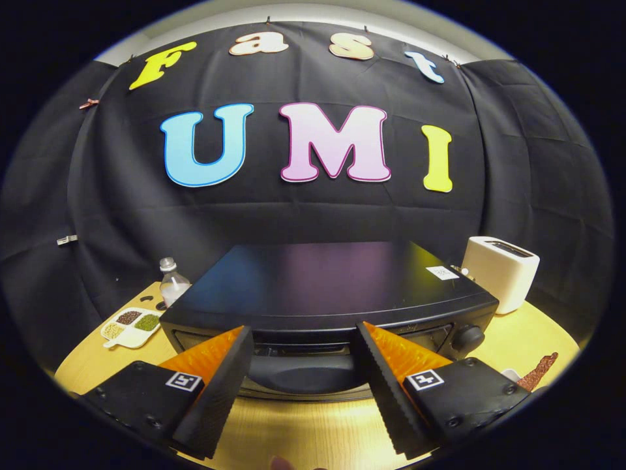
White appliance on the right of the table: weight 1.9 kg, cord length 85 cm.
1. Would the point at pixel (330, 287) be more than 5 inches from the camera in this shot?
Yep
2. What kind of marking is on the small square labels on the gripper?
Black-and-white square tag patterns
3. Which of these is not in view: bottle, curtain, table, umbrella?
Umbrella
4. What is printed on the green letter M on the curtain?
The letter M is pink-purple, not green, and nothing is printed on it.
5. Could you check if point (128, 209) is closer to the camera than 10 inches?
Nope
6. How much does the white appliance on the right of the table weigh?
1.9 kg
